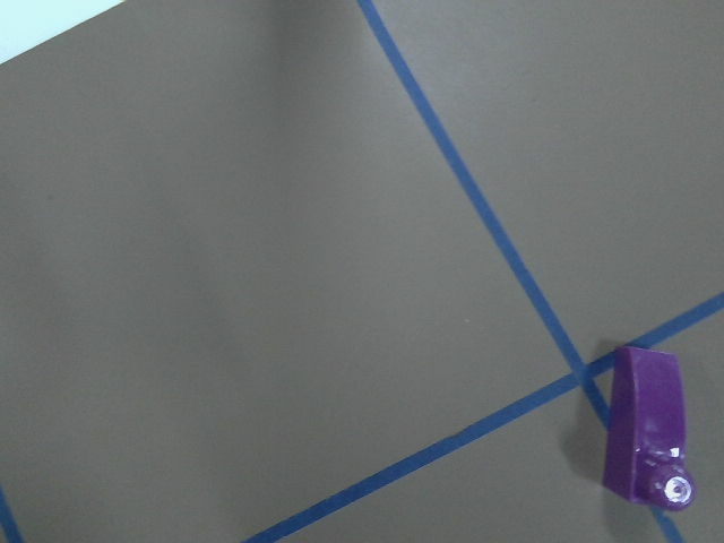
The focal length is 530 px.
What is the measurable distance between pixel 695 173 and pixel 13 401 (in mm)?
505

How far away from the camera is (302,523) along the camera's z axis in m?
0.356

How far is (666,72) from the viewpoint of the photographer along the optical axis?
355 millimetres

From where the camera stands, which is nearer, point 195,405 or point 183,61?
point 195,405

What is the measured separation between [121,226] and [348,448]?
23.4 centimetres

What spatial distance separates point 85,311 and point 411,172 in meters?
0.258

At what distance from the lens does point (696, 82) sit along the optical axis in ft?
1.152

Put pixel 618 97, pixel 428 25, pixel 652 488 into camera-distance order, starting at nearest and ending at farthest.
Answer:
pixel 652 488 < pixel 618 97 < pixel 428 25

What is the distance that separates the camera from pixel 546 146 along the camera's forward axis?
1.178 feet

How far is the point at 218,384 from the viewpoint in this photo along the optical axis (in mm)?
371

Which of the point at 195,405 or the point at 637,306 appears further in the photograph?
the point at 195,405

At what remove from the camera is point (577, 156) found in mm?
356

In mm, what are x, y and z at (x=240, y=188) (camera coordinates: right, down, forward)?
(-90, -64, 389)

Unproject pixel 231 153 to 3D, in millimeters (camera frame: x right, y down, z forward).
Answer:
(-98, -91, 393)

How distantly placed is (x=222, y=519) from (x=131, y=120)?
30.2 centimetres

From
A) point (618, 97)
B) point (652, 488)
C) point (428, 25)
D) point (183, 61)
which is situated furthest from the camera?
point (183, 61)

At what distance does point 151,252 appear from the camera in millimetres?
388

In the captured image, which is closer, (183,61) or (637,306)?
(637,306)

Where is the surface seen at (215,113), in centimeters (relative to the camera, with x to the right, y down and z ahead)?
(-11.1, -12.2, 39.8)

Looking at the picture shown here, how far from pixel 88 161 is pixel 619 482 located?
1.460 feet

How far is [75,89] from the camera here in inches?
16.29

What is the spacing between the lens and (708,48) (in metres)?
0.353

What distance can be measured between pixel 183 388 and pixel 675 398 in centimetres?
33.1
